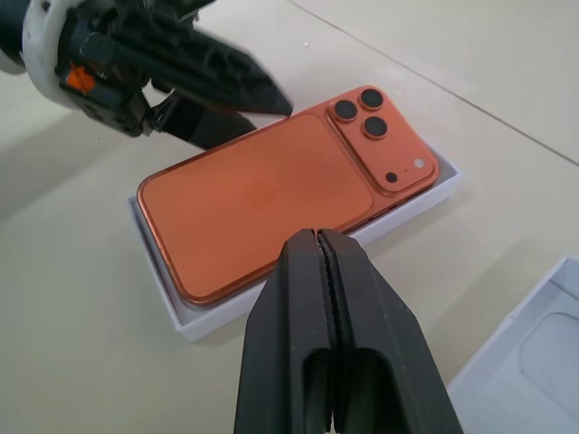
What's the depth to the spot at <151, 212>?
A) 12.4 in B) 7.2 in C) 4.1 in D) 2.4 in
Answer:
B
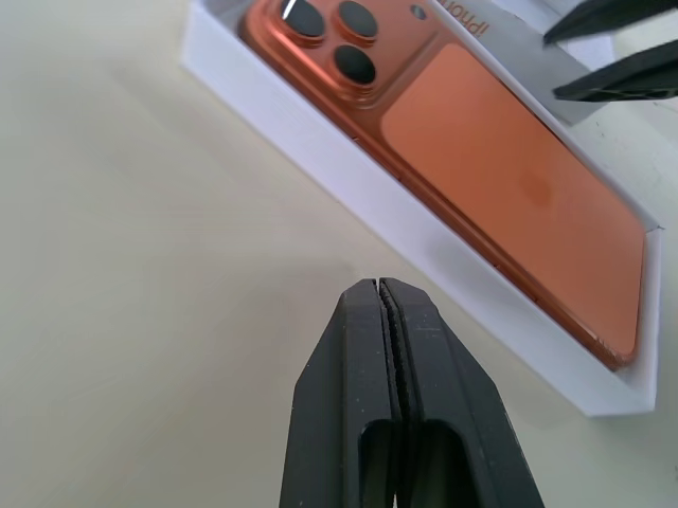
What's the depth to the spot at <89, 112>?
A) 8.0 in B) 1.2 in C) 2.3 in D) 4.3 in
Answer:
D
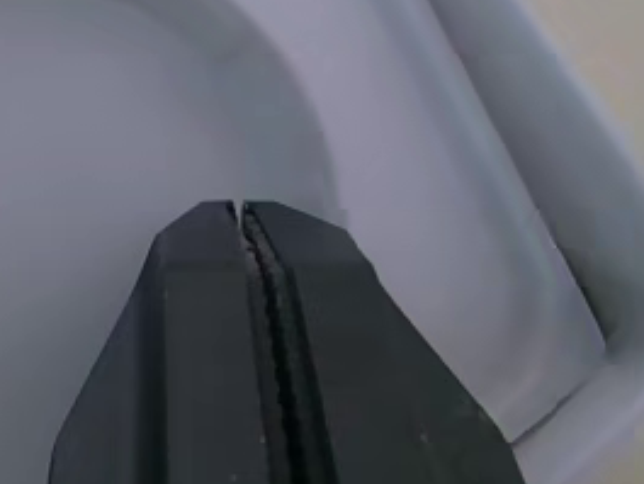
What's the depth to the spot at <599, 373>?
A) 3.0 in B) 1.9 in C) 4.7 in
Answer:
C
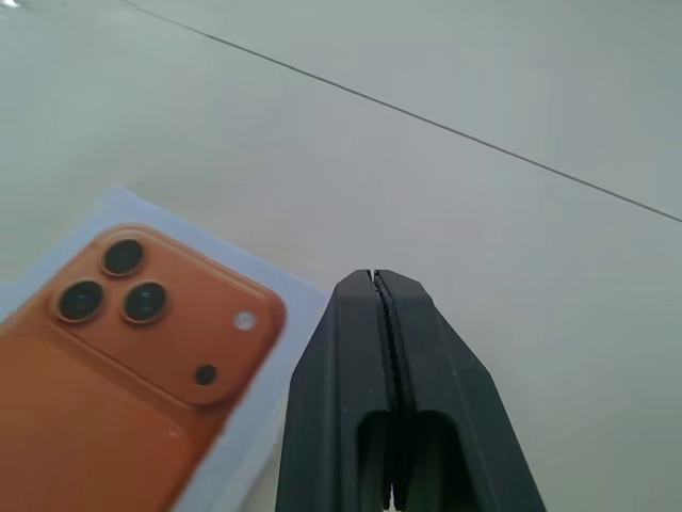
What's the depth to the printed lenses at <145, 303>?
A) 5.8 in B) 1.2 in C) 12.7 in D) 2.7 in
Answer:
A
